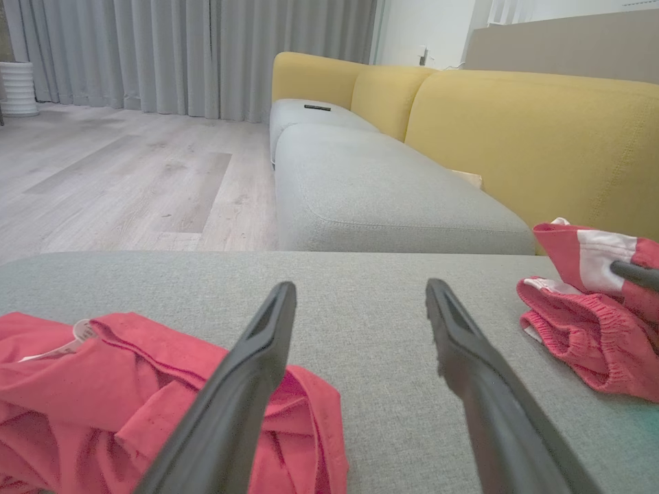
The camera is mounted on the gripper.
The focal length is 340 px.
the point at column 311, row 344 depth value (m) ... 0.27
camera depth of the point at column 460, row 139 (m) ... 1.17
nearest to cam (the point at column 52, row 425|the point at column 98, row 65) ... point at column 52, row 425
